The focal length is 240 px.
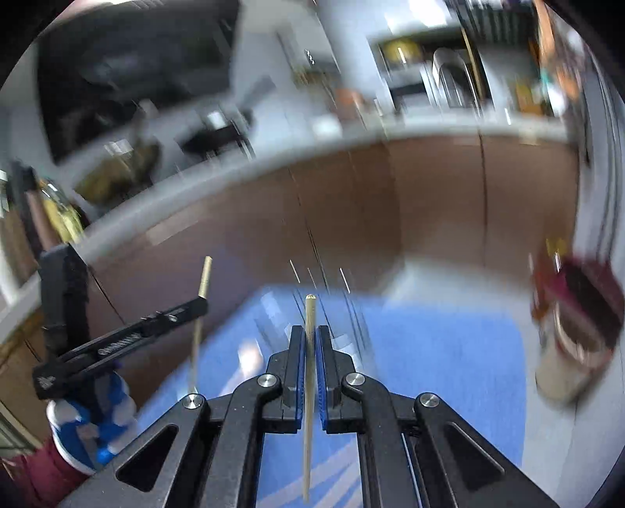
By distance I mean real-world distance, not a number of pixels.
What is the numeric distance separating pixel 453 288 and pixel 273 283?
0.93m

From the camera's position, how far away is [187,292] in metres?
0.52

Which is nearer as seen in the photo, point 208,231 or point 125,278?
point 125,278

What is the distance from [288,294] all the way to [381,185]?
0.70 metres

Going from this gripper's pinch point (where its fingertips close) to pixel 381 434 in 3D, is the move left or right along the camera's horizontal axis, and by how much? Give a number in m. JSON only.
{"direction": "right", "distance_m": 0.019}

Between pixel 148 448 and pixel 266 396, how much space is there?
1.72 inches

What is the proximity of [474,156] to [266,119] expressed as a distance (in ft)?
3.51

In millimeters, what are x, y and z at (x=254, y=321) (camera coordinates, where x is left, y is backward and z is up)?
(124, -546, -113)

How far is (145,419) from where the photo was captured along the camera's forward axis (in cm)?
33.8

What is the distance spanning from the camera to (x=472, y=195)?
79.8 cm

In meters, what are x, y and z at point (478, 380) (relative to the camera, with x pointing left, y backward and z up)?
(-0.251, -0.262, -0.158)

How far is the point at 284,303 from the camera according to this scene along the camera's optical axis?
57.6 cm

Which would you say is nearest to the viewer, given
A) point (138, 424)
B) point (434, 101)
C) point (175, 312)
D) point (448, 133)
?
point (175, 312)

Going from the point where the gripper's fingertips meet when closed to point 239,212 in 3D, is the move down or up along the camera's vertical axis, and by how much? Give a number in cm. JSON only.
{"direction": "up", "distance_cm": 18.7}

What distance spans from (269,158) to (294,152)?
0.295 feet

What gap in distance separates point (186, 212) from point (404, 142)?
92.3 centimetres

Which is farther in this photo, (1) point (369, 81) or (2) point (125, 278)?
(1) point (369, 81)

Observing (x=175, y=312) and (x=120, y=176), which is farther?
(x=120, y=176)

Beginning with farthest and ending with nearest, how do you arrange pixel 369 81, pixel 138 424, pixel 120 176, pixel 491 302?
1. pixel 369 81
2. pixel 491 302
3. pixel 120 176
4. pixel 138 424

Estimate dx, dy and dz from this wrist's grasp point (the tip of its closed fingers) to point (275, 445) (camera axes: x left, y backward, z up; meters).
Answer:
(0.047, -0.150, -0.210)

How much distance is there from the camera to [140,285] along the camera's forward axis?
43.5 cm

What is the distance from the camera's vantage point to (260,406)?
2.69 inches

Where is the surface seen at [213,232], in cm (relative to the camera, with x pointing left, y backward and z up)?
(22.5, -53.8, 9.5)

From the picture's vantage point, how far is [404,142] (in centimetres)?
89.1

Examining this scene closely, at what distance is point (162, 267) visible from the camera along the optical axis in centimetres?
46.6

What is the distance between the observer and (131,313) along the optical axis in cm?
42.7

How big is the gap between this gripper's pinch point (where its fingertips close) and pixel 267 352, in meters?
0.35
